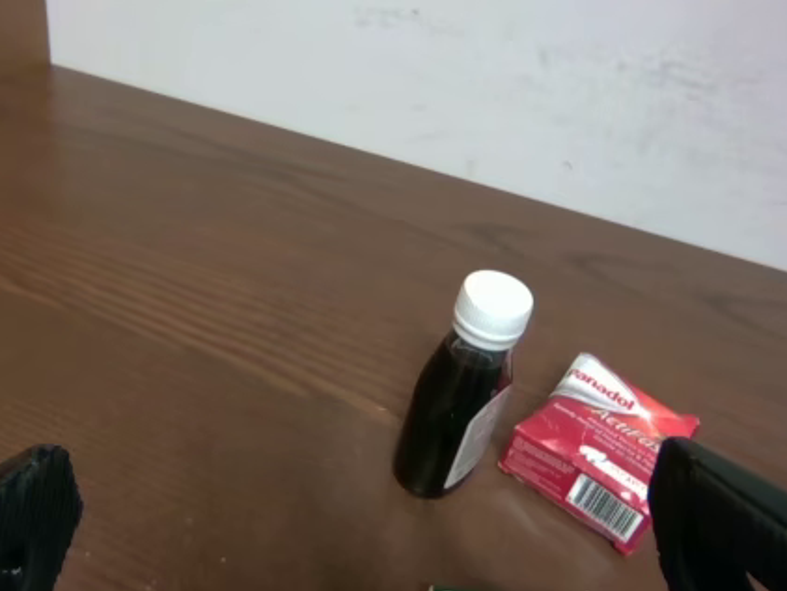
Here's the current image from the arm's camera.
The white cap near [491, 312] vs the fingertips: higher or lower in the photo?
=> higher
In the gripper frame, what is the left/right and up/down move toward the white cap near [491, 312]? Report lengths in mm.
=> right by 57 mm; down by 52 mm
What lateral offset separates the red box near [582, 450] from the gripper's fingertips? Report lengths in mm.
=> right by 112 mm
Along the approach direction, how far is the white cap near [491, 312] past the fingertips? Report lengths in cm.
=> 13.5 cm
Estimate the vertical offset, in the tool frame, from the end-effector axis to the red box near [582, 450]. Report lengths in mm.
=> down by 135 mm
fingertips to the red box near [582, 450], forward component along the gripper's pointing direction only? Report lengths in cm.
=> 14.7 cm
